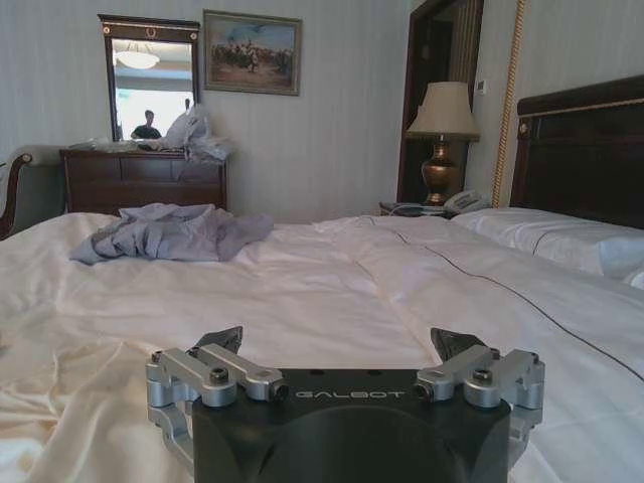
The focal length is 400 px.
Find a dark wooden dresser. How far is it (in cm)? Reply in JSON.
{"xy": [106, 181], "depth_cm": 288.2}
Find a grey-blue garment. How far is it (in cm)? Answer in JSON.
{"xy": [168, 231], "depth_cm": 108.1}
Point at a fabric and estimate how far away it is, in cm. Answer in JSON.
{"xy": [594, 247], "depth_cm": 113.3}
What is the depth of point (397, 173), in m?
3.689
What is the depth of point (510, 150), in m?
2.094
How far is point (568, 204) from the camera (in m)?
1.671
